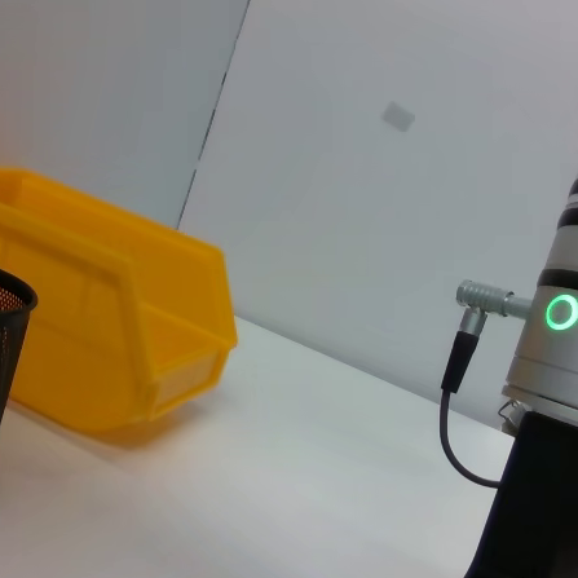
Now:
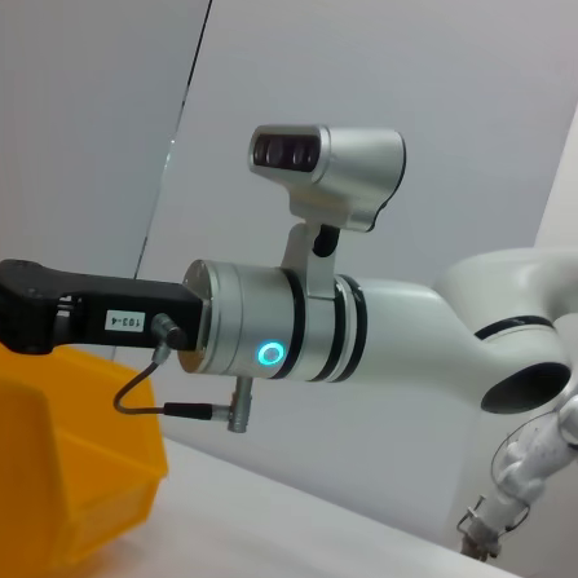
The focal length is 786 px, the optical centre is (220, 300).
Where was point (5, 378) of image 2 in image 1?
[92, 244]
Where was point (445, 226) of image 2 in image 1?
[532, 108]
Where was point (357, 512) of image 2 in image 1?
[413, 391]
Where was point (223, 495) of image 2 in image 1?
[284, 368]
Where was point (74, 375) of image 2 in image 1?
[151, 245]
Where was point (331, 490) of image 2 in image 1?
[389, 369]
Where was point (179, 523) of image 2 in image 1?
[244, 390]
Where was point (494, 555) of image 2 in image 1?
hidden
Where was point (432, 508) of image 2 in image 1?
[489, 392]
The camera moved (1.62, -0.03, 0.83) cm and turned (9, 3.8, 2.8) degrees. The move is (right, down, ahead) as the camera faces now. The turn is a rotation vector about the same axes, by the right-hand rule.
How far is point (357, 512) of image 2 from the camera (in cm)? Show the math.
Same point in image 1: (413, 391)
Lens distortion: small
With the camera's turn undone = (413, 391) rotated by (-9, -3.8, -2.8) degrees = (371, 509)
Disparity in x = 371 - 357 = 14 px
Pixels from centre = 371 - 220 = 151 px
Depth = (focal length × move right - pixels from centre × move ahead) / disparity = (786 × 1.62 - 151 × 0.83) / 14 = (1273.32 - 125.33) / 14 = 1147.99 / 14 = 82.0 cm
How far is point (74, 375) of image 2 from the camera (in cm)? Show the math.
Same point in image 1: (151, 245)
Lens distortion: small
With the camera's turn undone = (151, 245) rotated by (-9, -3.8, -2.8) degrees = (98, 374)
Disparity in x = 98 - 74 = 24 px
Pixels from centre = 98 - 220 = -122 px
Depth = (focal length × move right - pixels from centre × move ahead) / disparity = (786 × 1.62 - (-122) × 0.83) / 24 = (1273.32 - (-101.26)) / 24 = 1374.58 / 24 = 57.3 cm
